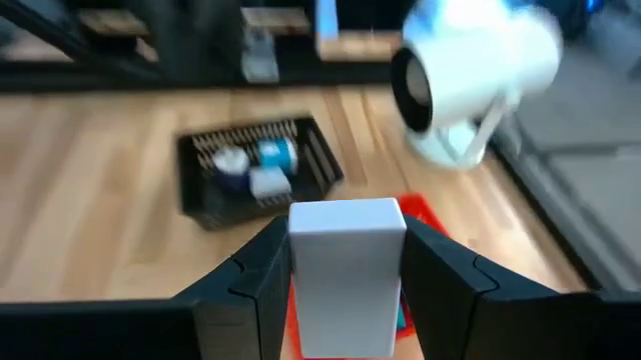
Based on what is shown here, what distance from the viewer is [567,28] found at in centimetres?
254.5

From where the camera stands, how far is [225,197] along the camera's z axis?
1.158ft

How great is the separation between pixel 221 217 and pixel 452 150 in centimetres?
29.1

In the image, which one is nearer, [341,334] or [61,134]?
[341,334]

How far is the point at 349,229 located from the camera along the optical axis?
0.095 metres

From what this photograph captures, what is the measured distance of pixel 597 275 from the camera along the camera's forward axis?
0.310m

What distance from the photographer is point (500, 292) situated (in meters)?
0.059

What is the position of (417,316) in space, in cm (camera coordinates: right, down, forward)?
(2.6, 3.7, 8.7)

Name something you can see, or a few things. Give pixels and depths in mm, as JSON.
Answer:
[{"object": "white block", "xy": [348, 275], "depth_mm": 103}]

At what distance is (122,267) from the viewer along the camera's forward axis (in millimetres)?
298

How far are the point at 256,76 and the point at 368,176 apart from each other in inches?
9.22

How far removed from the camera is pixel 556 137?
5.964 ft

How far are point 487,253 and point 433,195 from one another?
85 millimetres

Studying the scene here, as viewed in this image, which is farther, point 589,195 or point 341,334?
point 589,195

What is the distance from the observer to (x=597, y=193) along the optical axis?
5.092ft

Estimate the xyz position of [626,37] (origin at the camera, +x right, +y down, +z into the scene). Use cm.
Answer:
(239.1, -108.2, 251.7)

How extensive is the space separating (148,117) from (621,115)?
2.645 meters

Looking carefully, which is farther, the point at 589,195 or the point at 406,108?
the point at 589,195
